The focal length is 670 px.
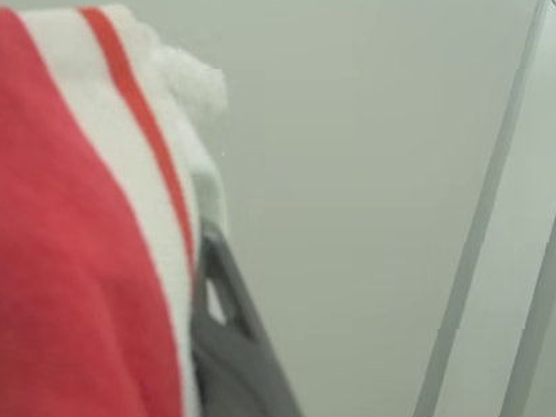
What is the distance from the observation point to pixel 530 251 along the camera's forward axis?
3.717 ft

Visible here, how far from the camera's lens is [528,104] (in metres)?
1.16

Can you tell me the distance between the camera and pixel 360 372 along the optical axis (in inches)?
40.12

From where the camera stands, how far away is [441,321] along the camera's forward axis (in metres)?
1.17

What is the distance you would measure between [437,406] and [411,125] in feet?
1.67

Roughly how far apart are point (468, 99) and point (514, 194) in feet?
0.62

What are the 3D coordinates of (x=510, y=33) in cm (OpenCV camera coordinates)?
(37.1, -28.5, 114.0)

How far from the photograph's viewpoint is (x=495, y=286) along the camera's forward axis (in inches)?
45.54

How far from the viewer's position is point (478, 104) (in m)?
1.11

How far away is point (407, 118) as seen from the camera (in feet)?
3.20

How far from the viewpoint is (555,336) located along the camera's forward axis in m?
1.06

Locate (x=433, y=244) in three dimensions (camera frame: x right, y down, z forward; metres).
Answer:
(0.240, 0.057, 1.101)

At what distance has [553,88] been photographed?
3.812ft

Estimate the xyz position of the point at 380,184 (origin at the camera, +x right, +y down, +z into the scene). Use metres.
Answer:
(0.138, -0.033, 0.960)
